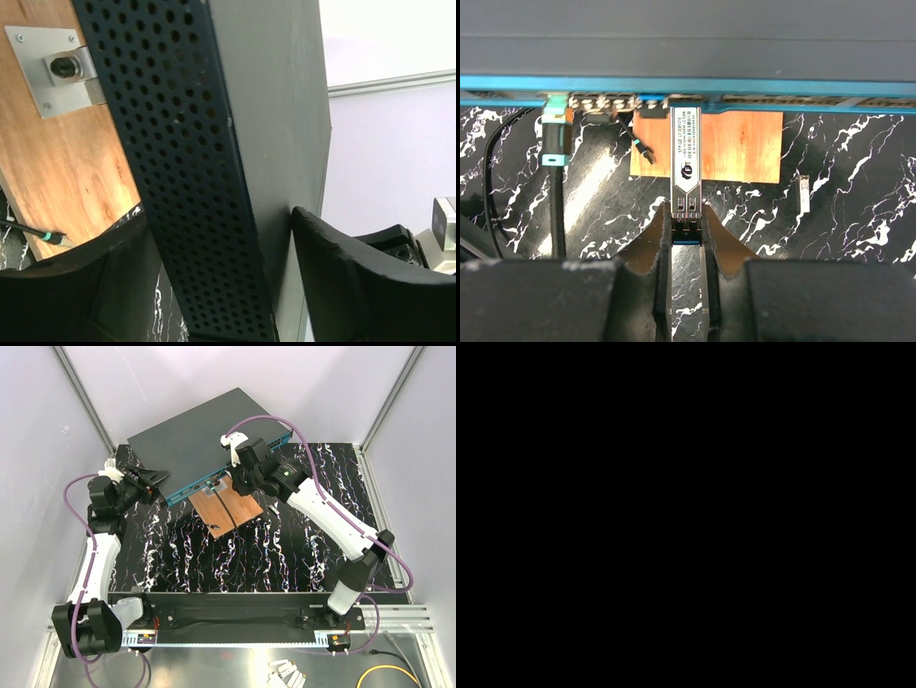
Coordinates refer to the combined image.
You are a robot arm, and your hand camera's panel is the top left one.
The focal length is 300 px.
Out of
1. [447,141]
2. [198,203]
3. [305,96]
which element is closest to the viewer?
[198,203]

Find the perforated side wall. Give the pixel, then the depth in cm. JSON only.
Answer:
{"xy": [193, 179], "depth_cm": 9.6}

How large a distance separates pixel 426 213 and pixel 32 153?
0.927m

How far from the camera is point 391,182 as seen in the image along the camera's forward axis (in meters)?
0.869

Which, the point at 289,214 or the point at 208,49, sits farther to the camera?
the point at 289,214

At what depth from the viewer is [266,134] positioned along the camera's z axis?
0.116m

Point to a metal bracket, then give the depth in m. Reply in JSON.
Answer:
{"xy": [55, 71], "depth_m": 0.344}

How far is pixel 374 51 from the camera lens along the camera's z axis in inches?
34.66

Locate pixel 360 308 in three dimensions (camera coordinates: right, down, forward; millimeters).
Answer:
(33, 34, 72)

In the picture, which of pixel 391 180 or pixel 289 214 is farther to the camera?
pixel 391 180

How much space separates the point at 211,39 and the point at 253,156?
3.9 cm

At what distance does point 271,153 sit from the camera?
4.80 inches

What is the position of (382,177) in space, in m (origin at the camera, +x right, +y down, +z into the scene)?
(0.460, 0.018, 0.878)

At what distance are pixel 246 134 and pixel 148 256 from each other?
2.40 inches

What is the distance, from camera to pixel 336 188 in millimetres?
915

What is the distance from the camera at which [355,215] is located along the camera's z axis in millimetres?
882

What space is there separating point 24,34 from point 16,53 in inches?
1.09

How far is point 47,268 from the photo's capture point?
6.9 cm

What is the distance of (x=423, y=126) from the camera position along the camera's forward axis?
871 millimetres
